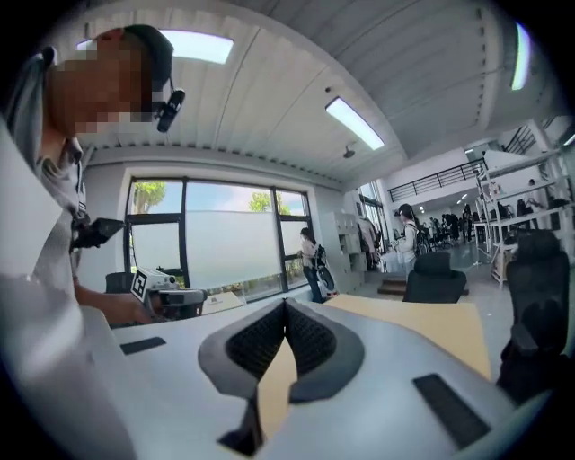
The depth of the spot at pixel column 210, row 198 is 7.0 ft.
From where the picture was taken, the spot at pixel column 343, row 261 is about 8.6 ft away.
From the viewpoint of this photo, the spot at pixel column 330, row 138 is 6.3 ft away.
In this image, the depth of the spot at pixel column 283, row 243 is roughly 8.9 ft.
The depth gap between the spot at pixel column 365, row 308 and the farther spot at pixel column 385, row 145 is 4.1 ft.
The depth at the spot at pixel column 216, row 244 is 6.9 ft.
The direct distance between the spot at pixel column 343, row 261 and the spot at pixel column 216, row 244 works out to 7.9 ft.
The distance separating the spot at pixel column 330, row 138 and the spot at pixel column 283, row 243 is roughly 6.9 ft.
